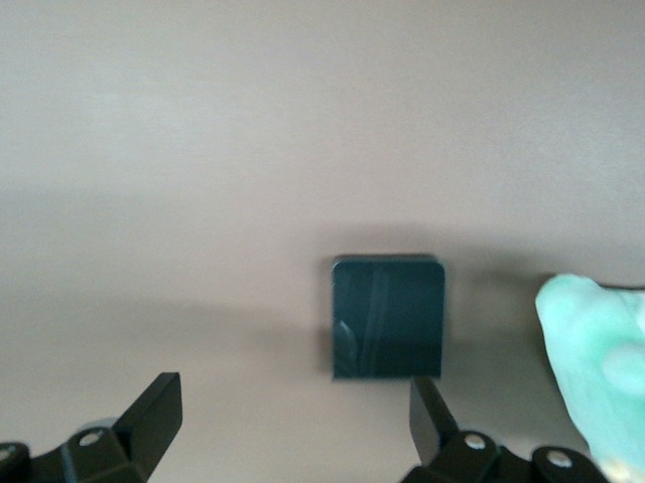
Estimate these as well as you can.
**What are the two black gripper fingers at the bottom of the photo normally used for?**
They are used for grasping and holding objects.

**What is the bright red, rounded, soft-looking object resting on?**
The rounded, soft-looking object is pale turquoise rather than bright red, and it rests on a plain, light-coloured surface.

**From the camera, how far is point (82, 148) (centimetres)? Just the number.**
25.7

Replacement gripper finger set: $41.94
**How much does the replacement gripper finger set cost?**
The replacement gripper finger set costs $41.94.

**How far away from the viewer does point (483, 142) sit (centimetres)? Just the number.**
24.9

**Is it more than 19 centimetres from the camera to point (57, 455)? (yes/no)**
no

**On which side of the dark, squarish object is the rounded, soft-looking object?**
The rounded, soft-looking object is to the right of the dark, squarish object.

